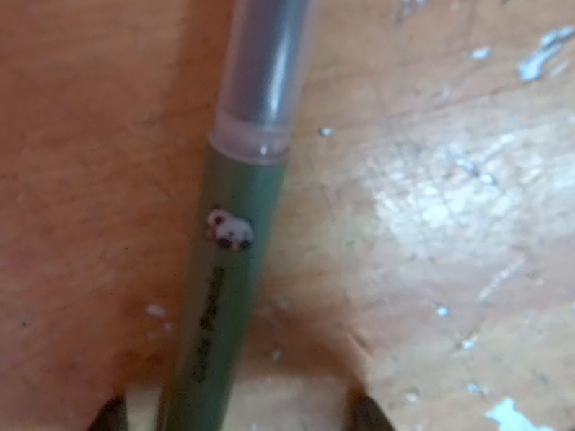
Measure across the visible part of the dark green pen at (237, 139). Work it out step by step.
Real span ≈ 1.2 cm
Edges: (209, 134), (289, 149)
Span in the image = √((289 - 209)² + (149 - 134)²) = 81 px
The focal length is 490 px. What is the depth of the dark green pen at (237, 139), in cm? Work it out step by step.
Depth = focal length × real span / span in the image = 490 × 1.2 / 81 = 7.3 cm
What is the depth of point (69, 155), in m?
0.08
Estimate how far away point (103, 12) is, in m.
0.07
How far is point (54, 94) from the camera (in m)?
0.07
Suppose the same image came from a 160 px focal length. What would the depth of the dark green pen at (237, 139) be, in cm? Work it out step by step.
Depth = focal length × real span / span in the image = 160 × 1.2 / 81 = 2.4 cm
